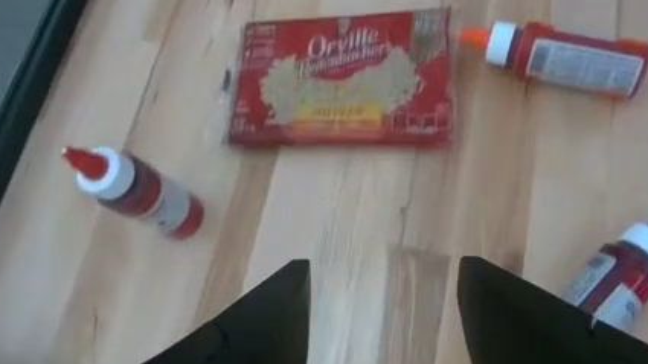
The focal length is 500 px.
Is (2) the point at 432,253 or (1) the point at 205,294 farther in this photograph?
(1) the point at 205,294

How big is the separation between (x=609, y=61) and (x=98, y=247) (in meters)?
0.371

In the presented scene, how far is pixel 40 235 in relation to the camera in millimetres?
389

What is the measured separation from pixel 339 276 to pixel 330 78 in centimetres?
14.1

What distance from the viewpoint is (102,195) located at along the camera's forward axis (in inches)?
10.99

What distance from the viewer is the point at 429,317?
298 millimetres

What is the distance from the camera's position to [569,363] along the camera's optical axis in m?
0.062

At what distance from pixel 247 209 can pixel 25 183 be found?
0.199 metres

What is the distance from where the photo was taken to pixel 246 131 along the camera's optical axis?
0.360m

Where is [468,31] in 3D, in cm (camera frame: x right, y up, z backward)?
(9.9, 10.3, -33.6)

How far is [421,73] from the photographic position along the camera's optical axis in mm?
342

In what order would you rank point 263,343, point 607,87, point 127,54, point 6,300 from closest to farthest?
point 263,343 < point 607,87 < point 6,300 < point 127,54

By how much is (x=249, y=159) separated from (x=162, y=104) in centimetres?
9.6

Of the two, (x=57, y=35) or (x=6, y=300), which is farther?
(x=57, y=35)

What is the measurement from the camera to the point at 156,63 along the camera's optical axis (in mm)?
423

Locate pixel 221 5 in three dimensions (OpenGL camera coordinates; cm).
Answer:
(-8.7, 15.1, -42.9)

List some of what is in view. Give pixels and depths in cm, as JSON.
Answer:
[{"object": "popcorn packet", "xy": [342, 78], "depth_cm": 35.5}]

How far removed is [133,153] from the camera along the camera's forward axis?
0.396 metres
